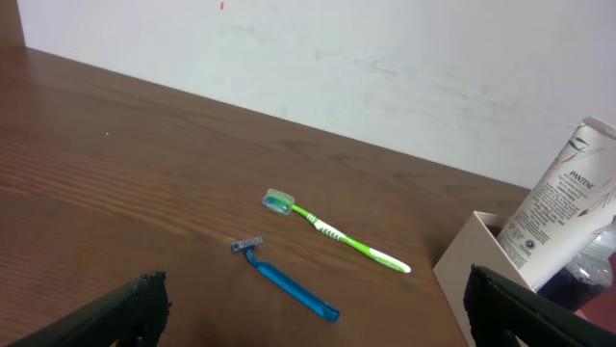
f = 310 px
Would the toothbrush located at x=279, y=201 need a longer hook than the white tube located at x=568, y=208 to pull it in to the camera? yes
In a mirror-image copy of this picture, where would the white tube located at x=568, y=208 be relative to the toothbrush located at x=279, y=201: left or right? left
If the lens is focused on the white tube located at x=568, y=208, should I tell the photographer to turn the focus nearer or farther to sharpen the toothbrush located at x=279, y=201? farther
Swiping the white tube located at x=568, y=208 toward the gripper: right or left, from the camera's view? left
